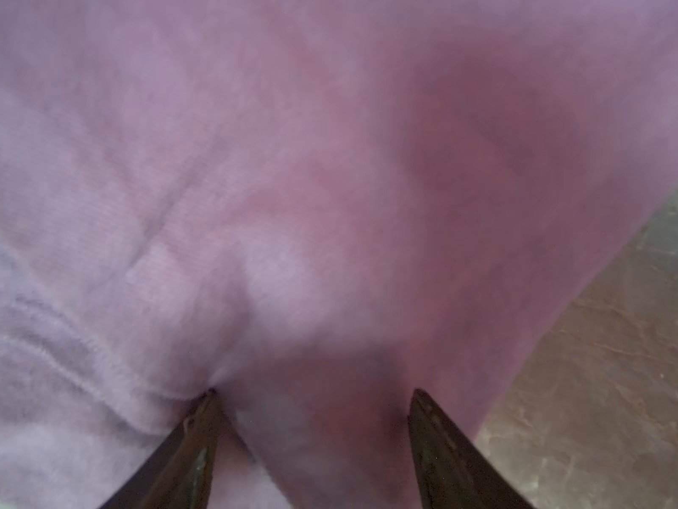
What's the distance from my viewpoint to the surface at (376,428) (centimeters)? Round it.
around 10 centimeters
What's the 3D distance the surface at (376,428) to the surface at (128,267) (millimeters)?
around 94 millimeters
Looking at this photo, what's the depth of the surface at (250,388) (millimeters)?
around 92 millimeters
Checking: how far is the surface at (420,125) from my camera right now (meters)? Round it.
around 0.11 meters
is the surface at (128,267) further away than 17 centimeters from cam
no
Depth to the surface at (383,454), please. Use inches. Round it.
around 4 inches
